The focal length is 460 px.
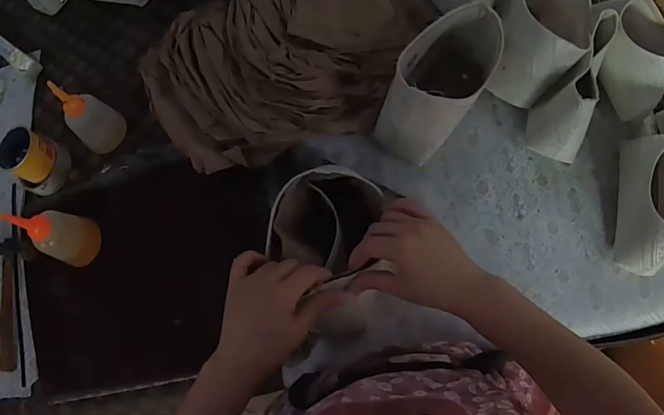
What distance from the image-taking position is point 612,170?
630mm

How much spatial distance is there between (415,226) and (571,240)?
324 millimetres

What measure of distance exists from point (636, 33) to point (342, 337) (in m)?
0.67

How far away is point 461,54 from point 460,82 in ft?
0.14

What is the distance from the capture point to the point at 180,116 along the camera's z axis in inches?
23.68

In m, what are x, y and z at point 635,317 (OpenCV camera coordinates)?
(0.462, 0.142, 0.579)

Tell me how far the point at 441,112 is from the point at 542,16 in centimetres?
30.8

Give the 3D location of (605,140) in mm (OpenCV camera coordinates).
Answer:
(430, -127, 642)

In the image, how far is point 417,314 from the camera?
1.845 feet

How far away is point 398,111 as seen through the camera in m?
0.52

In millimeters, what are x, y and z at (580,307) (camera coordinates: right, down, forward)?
(351, 126, 574)

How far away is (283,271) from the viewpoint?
0.42 metres

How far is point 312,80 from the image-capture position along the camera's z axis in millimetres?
568

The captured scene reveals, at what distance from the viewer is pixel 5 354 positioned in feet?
1.87

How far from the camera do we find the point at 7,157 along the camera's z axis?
1.771ft

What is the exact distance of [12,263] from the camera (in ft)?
1.97
